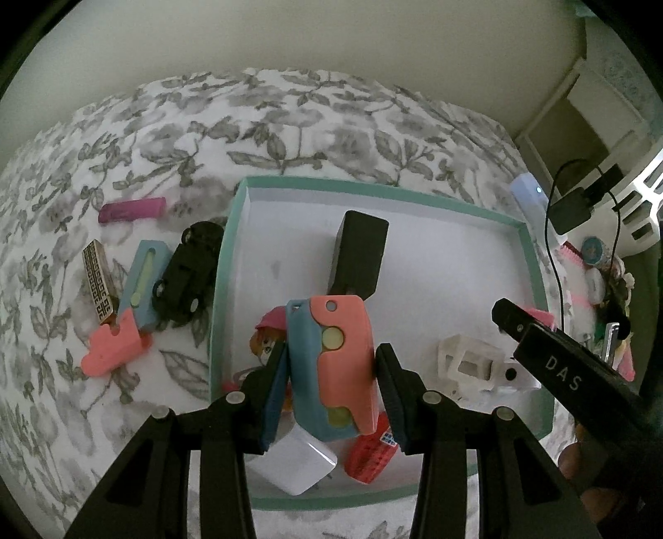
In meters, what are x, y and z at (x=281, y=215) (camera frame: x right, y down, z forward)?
(-0.040, -0.056, 0.198)

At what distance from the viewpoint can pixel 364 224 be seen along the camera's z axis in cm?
16.2

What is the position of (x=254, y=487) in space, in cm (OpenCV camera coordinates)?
(-5.4, 14.4, 13.2)

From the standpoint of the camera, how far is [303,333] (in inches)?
4.38

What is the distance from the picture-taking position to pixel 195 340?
161 mm

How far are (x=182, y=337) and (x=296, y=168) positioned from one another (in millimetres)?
173

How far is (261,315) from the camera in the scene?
17.2cm

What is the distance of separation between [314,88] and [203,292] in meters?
0.303

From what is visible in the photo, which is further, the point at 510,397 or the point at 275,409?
the point at 510,397

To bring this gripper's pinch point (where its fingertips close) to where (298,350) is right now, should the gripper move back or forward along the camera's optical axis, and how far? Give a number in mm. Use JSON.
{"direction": "back", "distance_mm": 19}

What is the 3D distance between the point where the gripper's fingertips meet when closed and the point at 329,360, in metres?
0.023

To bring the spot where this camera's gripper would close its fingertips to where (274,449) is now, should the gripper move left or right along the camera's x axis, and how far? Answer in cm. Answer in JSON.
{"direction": "left", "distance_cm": 3.0}

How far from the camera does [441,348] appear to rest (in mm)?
183

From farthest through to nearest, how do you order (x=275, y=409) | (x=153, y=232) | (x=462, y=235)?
(x=462, y=235)
(x=153, y=232)
(x=275, y=409)

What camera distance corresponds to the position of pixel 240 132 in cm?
22.1

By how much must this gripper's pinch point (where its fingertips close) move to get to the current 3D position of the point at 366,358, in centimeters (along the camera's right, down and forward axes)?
(1.6, -0.2, -2.1)

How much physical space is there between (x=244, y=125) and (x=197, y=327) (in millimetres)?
211

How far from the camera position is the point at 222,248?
0.152 meters

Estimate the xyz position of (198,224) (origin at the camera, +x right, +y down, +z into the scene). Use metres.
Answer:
(-0.097, -0.044, 0.165)

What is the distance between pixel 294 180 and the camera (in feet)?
0.602

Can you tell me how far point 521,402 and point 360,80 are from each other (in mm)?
471

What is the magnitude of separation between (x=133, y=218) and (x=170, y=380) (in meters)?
0.147

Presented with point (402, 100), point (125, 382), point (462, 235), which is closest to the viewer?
point (125, 382)

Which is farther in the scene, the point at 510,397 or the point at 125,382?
the point at 510,397

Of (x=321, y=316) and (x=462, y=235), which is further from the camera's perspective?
(x=462, y=235)

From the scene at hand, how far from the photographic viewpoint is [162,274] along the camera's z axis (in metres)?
0.156

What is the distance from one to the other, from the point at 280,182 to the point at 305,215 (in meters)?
0.035
